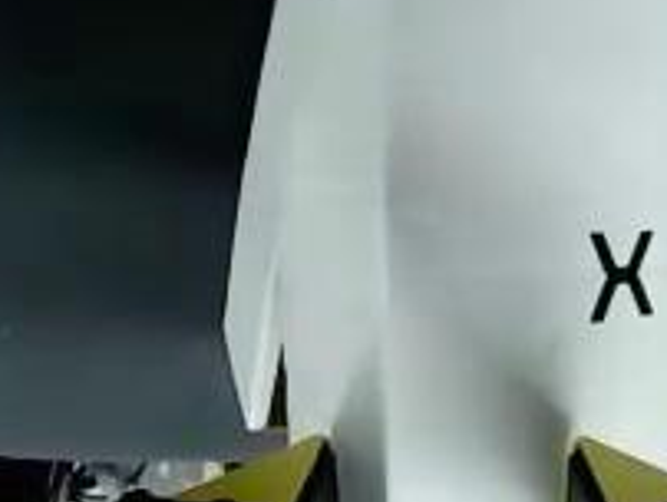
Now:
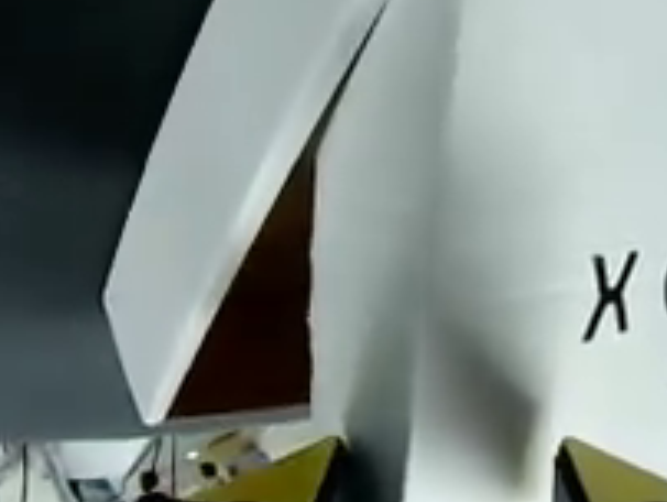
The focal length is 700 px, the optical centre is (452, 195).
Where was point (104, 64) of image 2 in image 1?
[187, 101]
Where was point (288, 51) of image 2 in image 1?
[307, 64]
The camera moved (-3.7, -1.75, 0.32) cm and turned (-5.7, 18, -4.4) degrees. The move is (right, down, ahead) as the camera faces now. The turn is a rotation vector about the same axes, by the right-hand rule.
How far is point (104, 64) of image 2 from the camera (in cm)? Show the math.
In image 1: (187, 101)
Lens distortion: too large to triangulate
Estimated depth ≈ 12.4 cm
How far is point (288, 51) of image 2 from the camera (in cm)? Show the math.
In image 1: (307, 64)
Lens distortion: small
With the camera's turn undone = (307, 64) rotated by (5.7, -18, 4.4) degrees = (61, -54)
Shift in x = 61 - 288 = -227 px
Pixels from centre = 61 - 452 = -391 px
Depth = (focal length * move right - pixels from centre * move ahead) / shift = (700 * (-3.7) - (-391) * 0.32) / (-227) = (-2590 - (-125.12)) / (-227) = -2464.88 / (-227) = 10.9 cm
